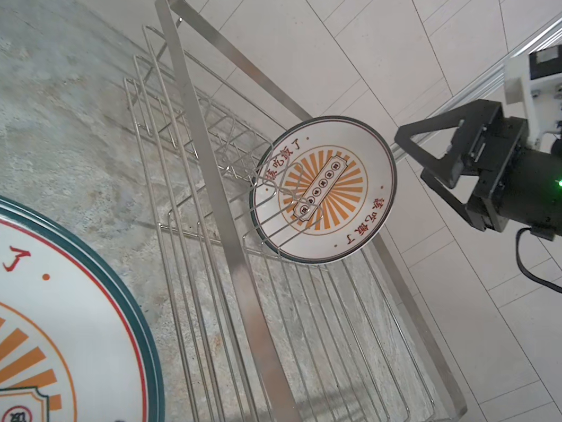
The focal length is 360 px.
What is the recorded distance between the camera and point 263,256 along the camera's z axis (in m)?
0.433

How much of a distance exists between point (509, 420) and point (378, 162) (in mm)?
588

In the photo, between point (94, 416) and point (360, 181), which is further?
point (360, 181)

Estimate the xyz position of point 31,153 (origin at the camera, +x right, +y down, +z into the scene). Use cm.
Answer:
(-18.0, -3.8, 27.0)

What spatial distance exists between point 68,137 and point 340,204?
0.897 ft

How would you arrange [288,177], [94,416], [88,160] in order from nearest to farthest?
[94,416] < [88,160] < [288,177]

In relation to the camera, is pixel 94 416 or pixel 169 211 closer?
pixel 94 416

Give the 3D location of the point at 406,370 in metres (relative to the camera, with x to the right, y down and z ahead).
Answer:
(0.221, 0.261, 0.592)

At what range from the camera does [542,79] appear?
0.982ft

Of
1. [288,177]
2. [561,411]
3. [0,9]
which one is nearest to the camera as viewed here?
[0,9]

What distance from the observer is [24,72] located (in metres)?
0.311

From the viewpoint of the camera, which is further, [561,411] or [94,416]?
[561,411]

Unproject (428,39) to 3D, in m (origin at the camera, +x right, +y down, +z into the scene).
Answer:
(0.285, -0.306, 0.694)

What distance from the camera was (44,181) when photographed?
0.872 feet

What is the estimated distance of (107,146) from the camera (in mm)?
337

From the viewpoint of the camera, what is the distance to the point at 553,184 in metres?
0.264

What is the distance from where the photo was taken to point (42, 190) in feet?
0.851

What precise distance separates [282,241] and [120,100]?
225mm

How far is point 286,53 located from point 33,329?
55.2cm

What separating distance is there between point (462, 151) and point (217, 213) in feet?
0.647

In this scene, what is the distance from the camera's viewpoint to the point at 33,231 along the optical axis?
20.5 cm

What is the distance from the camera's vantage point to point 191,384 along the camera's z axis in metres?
0.259

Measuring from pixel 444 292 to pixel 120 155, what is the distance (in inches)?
27.82
